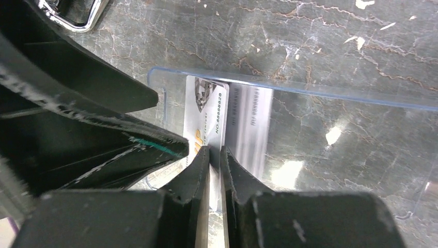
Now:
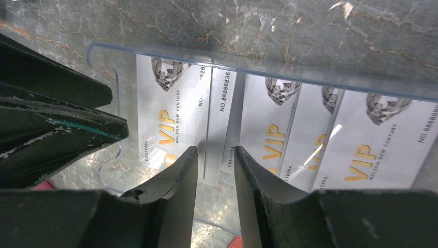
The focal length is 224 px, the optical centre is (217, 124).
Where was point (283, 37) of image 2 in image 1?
[305, 64]
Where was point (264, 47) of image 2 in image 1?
[289, 72]
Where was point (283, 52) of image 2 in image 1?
[305, 76]
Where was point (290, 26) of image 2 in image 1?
[311, 55]
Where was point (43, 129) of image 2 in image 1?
moved
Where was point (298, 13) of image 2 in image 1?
[319, 45]
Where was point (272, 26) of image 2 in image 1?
[297, 55]
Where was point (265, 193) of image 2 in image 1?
on the gripper
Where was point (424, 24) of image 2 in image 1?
[425, 55]
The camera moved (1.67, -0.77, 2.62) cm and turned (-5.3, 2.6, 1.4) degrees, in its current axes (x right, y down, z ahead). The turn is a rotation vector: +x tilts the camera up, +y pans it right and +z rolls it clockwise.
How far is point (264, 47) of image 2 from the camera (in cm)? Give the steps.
Same point in image 1: (289, 72)
Lens distortion: small
Corrected for the turn = (289, 72) rotated by (5.3, -2.6, -1.4) degrees = (278, 49)
Shift in x = 278 − 264 = 14 px
Pixels from centre = 278 − 217 = 61 px
Depth = (focal length × move right − pixels from centre × move ahead) / shift = (224 × 1.67 − 61 × 2.62) / 14 = (374.08 − 159.82) / 14 = 214.26 / 14 = 15.3 cm
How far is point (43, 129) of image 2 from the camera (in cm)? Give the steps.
Same point in image 1: it moved, so can't triangulate
Depth ≈ 10.2 cm
